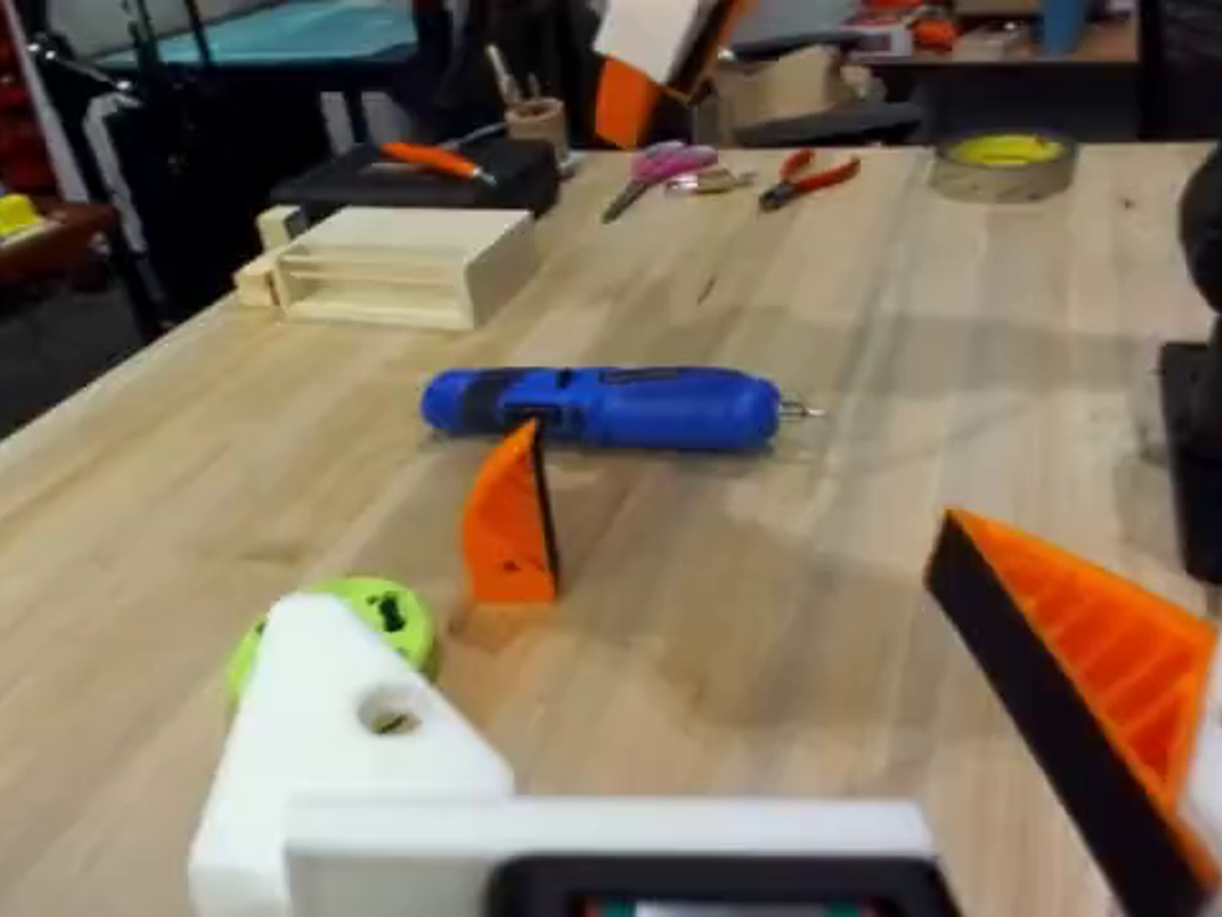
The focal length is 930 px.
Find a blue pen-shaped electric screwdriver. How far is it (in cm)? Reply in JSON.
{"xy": [703, 408], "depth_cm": 48.2}
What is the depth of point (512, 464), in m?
0.41
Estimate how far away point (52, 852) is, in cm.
35.8
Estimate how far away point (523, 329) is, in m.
0.68
